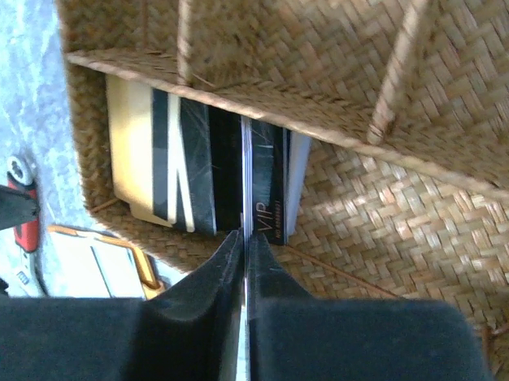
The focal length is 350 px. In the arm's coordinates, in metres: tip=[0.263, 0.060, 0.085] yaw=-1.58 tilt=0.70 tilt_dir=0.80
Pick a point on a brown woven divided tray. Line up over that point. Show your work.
Brown woven divided tray: at (440, 89)
Spot straight below the gripper: (293, 201)
Error right in the image ≈ 0.056 m
Error up in the image ≈ 0.057 m
Image right, in the arm's axes = (cos(yaw), sin(yaw)) = (cos(-1.58), sin(-1.58)) = (-0.009, -1.000)
Image up, in the arm's axes = (-sin(yaw), cos(yaw)) = (1.000, -0.009)
Move = error right · image right + error up · image up = 0.056 · (-0.009, -1.000) + 0.057 · (1.000, -0.009) = (0.056, -0.057) m
New position = tip + move = (0.263, 0.060) + (0.056, -0.057) = (0.319, 0.003) m
Distance to move = √(0.056² + (-0.057)²) = 0.080 m
Already lined up (within 0.02 m)? 0.080 ≥ 0.02, so no
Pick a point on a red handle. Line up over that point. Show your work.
Red handle: at (25, 243)
Spot straight below the gripper: (293, 201)
Error right in the image ≈ -0.353 m
Error up in the image ≈ -0.141 m
Image right, in the arm's axes = (cos(yaw), sin(yaw)) = (cos(-1.58), sin(-1.58)) = (-0.009, -1.000)
Image up, in the arm's axes = (-sin(yaw), cos(yaw)) = (1.000, -0.009)
Move = error right · image right + error up · image up = -0.353 · (-0.009, -1.000) + (-0.141) · (1.000, -0.009) = (-0.138, 0.354) m
New position = tip + move = (0.263, 0.060) + (-0.138, 0.354) = (0.125, 0.414) m
Distance to move = √((-0.138)² + 0.354²) = 0.380 m
Already lined up (within 0.02 m)? 0.380 ≥ 0.02, so no
